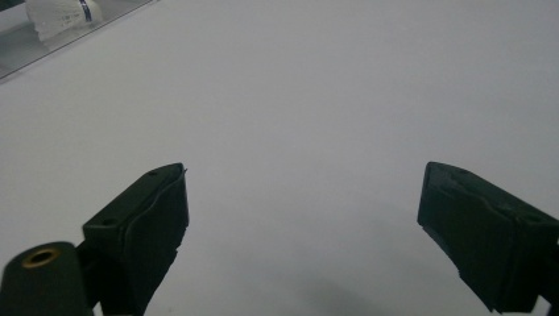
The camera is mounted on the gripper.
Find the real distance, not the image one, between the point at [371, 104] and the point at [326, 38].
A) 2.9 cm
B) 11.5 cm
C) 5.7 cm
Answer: B
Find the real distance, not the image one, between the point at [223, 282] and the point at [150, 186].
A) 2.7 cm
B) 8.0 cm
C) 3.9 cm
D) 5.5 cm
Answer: B
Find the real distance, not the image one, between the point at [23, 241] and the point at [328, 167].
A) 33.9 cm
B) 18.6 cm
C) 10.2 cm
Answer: B
